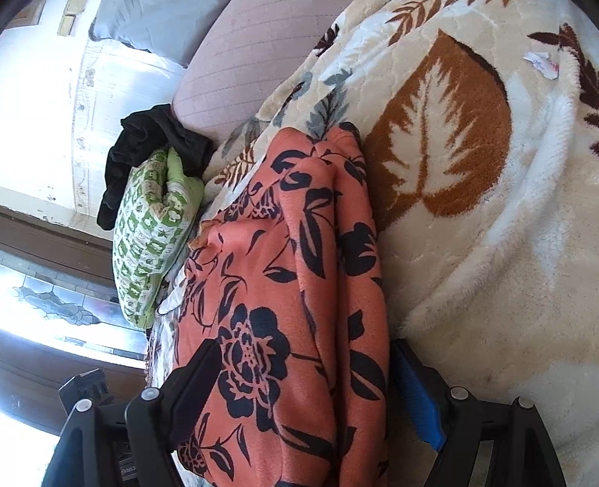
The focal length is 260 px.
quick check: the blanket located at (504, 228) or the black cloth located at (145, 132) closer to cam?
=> The blanket
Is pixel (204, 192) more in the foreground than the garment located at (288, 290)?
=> No
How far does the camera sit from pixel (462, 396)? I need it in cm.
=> 6.1 centimetres
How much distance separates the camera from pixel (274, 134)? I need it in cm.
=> 31.9 centimetres
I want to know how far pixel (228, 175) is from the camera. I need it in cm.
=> 44.2 centimetres
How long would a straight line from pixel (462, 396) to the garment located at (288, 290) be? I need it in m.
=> 0.081 metres
